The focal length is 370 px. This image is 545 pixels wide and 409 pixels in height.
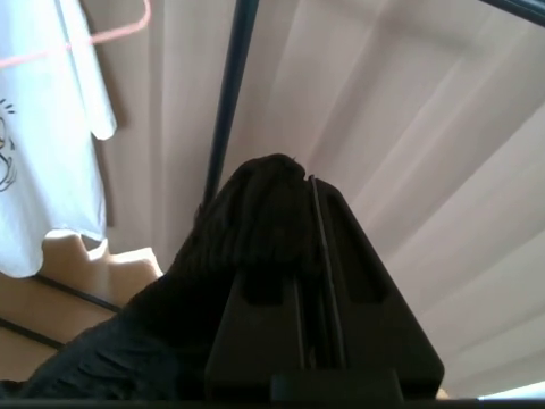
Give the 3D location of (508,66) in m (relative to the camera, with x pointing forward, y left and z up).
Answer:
(0.539, -0.346, 0.202)

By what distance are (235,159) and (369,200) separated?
298 mm

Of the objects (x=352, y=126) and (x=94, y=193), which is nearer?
(x=352, y=126)

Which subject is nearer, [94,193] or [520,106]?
[520,106]

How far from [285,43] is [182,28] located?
0.182 m

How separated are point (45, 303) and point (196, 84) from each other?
91.0 centimetres

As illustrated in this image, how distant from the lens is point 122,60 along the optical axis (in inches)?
28.92

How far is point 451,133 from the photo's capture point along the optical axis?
2.115 ft

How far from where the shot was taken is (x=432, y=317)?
1.074 m

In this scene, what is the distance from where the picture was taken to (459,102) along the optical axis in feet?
1.962

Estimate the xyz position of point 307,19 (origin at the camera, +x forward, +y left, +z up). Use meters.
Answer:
(0.531, -0.050, 0.265)

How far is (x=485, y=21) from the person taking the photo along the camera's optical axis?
49.5cm

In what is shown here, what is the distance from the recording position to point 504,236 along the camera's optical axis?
0.769m

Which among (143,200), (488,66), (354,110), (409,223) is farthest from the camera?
(143,200)

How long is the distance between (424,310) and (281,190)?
3.591 feet

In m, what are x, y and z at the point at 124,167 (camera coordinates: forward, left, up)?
(0.971, 0.387, 0.097)

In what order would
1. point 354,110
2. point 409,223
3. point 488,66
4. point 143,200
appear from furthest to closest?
1. point 143,200
2. point 409,223
3. point 354,110
4. point 488,66

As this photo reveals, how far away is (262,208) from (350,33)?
1.862ft

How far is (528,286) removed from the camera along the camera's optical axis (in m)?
0.860

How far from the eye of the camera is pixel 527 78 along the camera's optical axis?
537mm

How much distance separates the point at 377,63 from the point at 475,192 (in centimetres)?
31.4

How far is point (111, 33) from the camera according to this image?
0.674m
